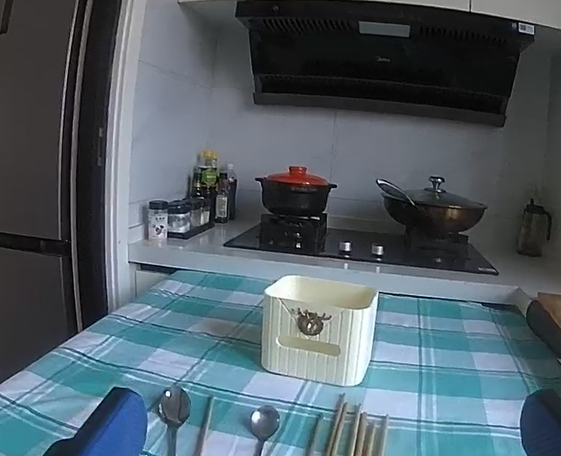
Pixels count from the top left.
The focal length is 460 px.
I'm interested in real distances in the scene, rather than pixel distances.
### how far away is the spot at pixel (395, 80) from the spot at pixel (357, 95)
about 14 cm

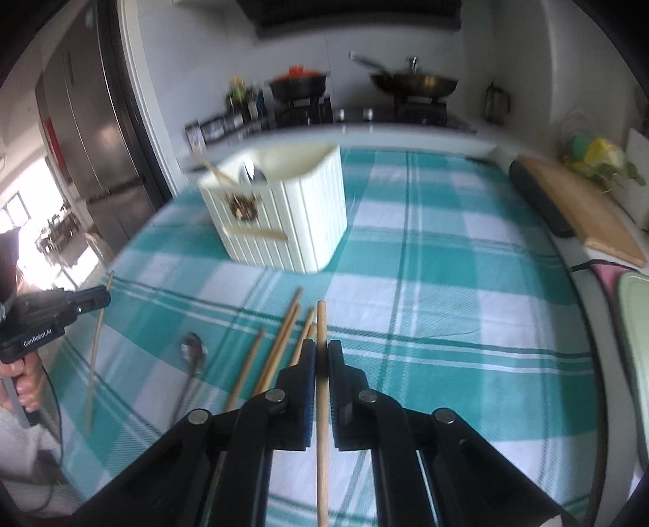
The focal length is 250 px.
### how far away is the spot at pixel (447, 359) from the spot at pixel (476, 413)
about 6 cm

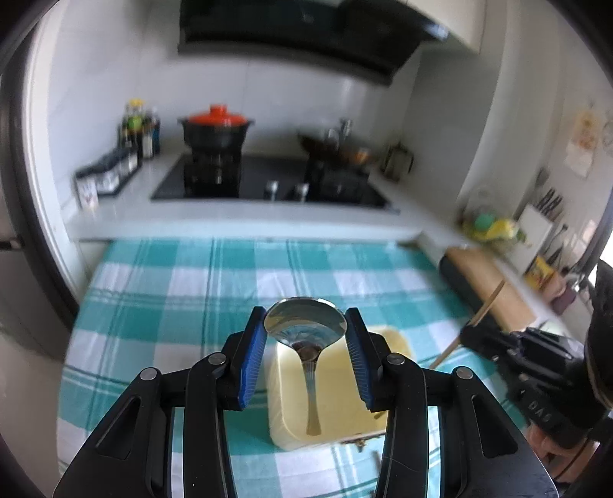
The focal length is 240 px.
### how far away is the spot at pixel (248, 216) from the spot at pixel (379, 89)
about 90 cm

